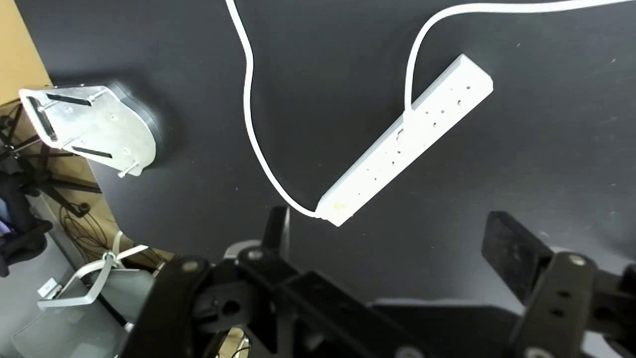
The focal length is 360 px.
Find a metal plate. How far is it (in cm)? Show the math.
Position in the image: (105, 130)
Edges: (19, 91), (156, 150)
Span in the image = sqrt((156 - 19)^2 + (150 - 91)^2) = 149 px
Physical span: about 28.4 cm
Depth = focal length * physical span / span in the image = 360 * 28.4 / 149 = 68.6 cm
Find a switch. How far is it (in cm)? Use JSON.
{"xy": [340, 206], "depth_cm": 59.3}
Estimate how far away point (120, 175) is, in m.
0.728
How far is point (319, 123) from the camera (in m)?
0.554
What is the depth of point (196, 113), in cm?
61.2
